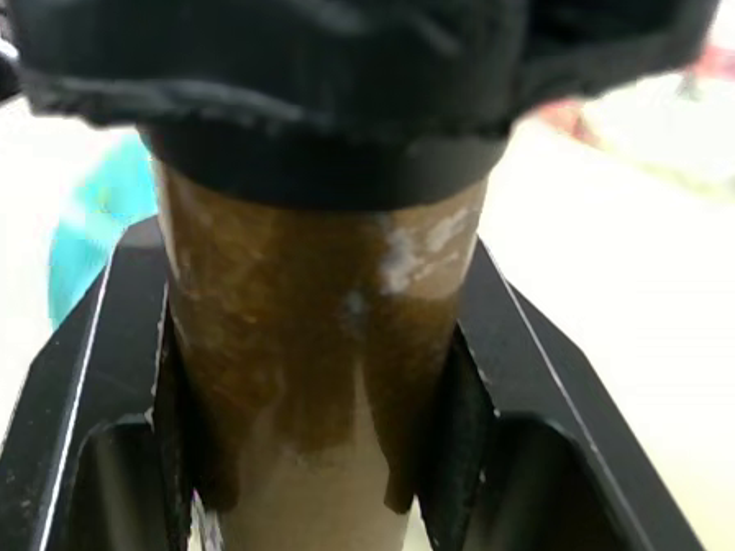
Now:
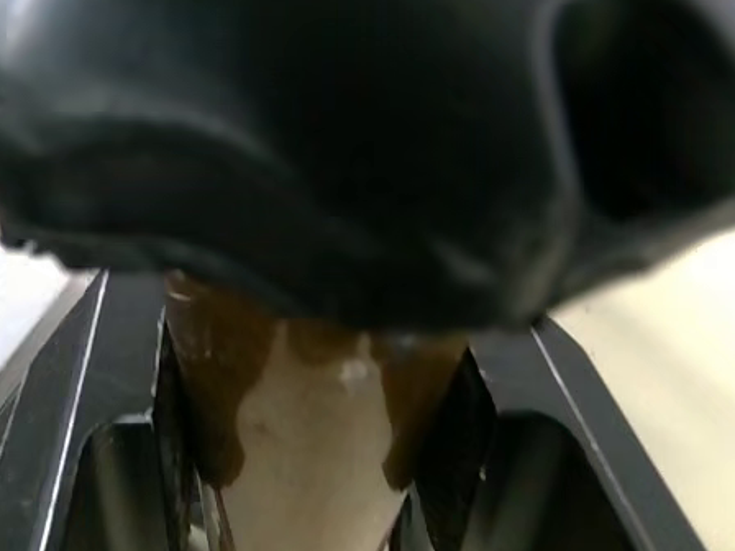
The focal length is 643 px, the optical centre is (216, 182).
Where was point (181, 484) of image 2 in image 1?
on the gripper
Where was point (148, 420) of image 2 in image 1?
on the gripper
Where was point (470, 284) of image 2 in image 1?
on the gripper
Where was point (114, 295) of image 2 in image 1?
on the gripper
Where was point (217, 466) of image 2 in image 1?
on the gripper
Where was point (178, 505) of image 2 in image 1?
on the gripper
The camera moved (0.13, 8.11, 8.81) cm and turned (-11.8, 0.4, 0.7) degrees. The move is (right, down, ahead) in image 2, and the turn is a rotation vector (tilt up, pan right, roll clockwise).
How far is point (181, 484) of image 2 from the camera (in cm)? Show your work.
Match in image 1: it moves with the camera, so can't triangulate
Depth by eye ≈ 6.2 cm
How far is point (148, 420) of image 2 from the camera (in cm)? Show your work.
Match in image 1: it moves with the camera, so can't triangulate
Depth by eye ≈ 5.6 cm
